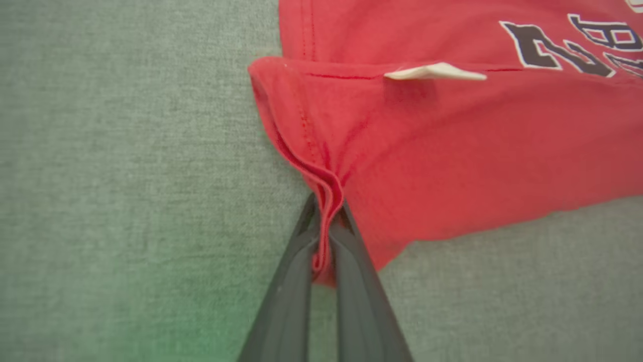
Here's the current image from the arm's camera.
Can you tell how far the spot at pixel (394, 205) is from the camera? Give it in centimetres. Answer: 10.5 centimetres
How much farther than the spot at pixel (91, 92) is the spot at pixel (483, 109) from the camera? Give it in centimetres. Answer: 2.9 centimetres
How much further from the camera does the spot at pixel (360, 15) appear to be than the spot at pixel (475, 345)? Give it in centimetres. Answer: 2.7 centimetres
